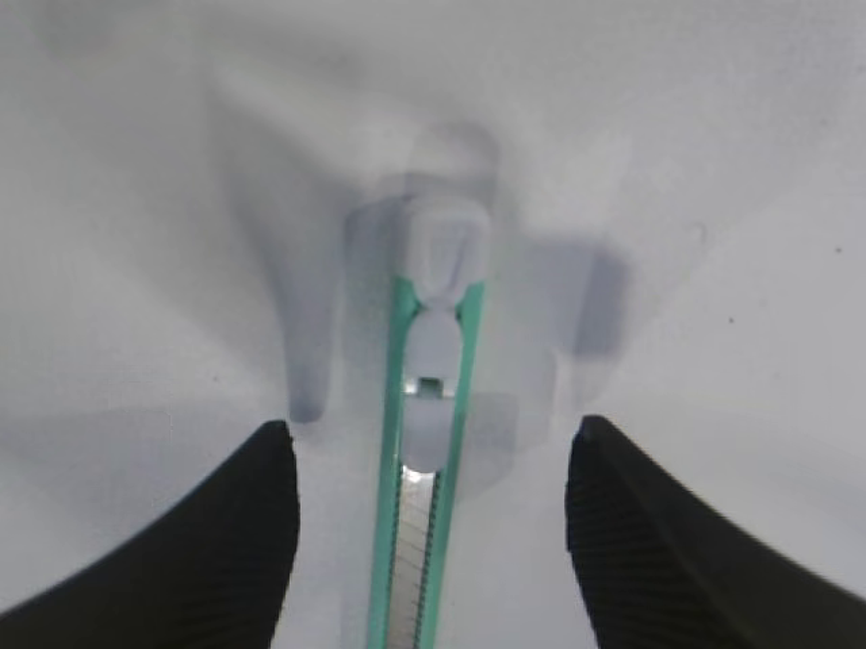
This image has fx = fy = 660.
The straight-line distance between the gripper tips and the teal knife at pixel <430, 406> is 8 mm.
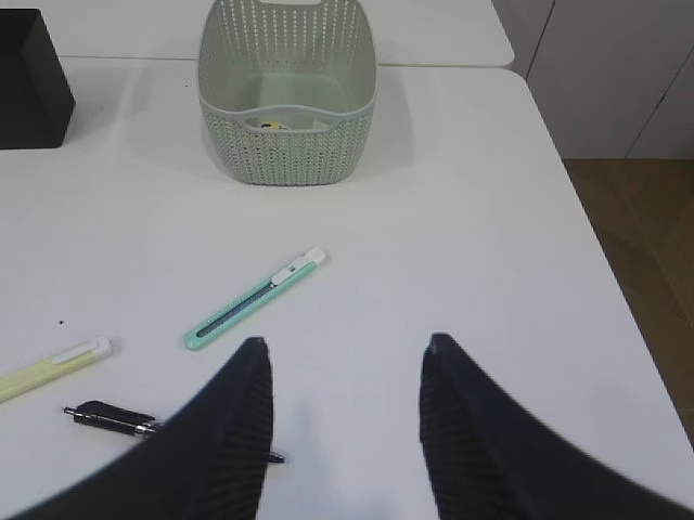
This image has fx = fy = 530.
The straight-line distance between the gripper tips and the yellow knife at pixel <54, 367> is 315 mm.
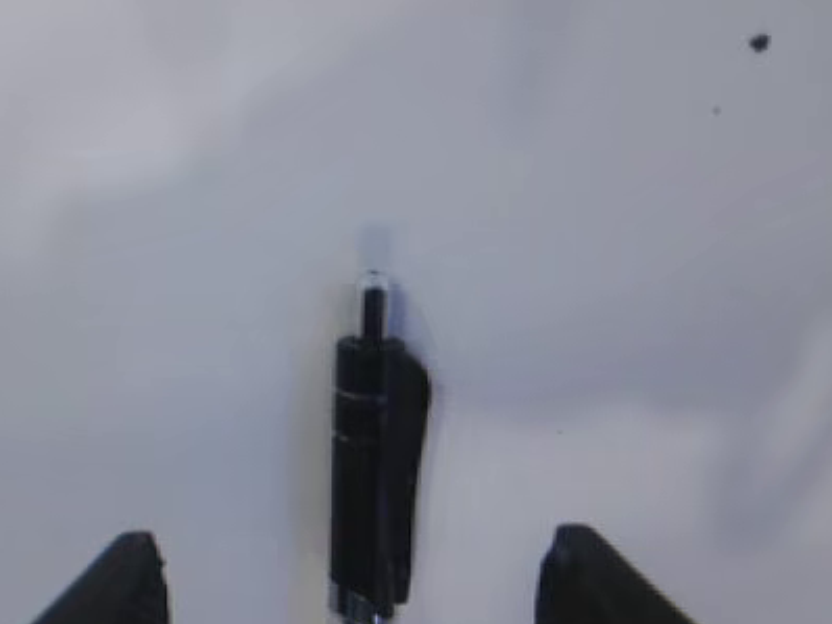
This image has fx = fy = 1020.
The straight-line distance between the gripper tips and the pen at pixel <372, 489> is 48 mm.
